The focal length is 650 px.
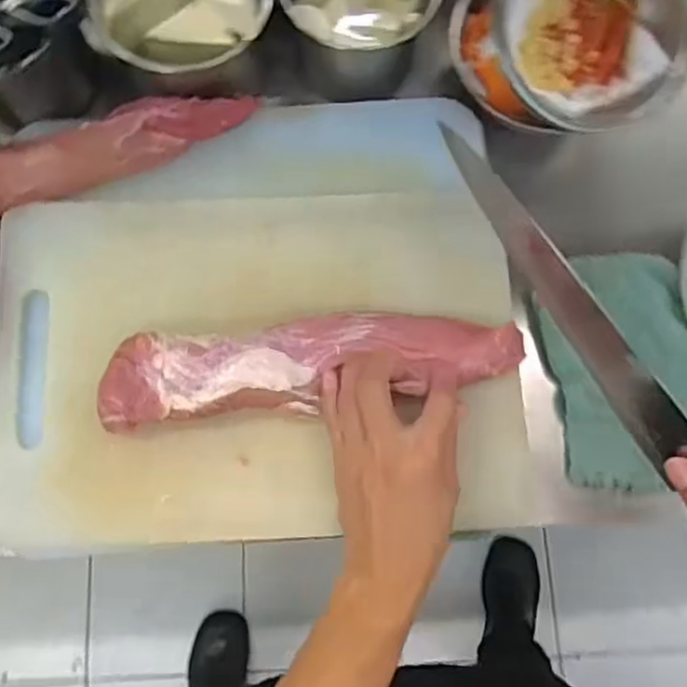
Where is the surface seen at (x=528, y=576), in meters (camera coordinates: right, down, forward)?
(0.359, 0.454, 1.297)

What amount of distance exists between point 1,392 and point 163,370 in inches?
5.14

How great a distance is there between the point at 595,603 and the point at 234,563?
0.774m

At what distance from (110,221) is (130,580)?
3.436ft

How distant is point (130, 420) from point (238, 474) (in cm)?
8.8

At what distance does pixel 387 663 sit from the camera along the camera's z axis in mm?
394

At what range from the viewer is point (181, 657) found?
136.0cm

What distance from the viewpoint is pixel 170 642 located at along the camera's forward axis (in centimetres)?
135.1

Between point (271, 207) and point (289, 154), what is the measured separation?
0.044 metres

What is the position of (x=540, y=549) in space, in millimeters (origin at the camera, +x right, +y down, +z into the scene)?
(395, 415, 1340)

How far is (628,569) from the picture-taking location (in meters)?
1.405

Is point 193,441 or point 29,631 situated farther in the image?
point 29,631

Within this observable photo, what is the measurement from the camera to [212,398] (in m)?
0.452

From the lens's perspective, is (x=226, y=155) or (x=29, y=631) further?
(x=29, y=631)

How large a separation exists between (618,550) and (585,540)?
6.7 centimetres

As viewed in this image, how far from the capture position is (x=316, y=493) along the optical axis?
1.708 feet

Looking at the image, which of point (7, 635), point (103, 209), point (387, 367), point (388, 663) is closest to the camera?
point (388, 663)

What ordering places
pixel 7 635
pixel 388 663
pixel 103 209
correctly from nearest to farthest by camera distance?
1. pixel 388 663
2. pixel 103 209
3. pixel 7 635

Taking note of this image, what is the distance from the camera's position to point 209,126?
1.644 feet

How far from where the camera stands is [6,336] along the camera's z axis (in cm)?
48.6

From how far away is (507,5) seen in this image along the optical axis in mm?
480

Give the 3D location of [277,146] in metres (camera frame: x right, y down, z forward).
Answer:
(-0.052, -0.156, 0.515)
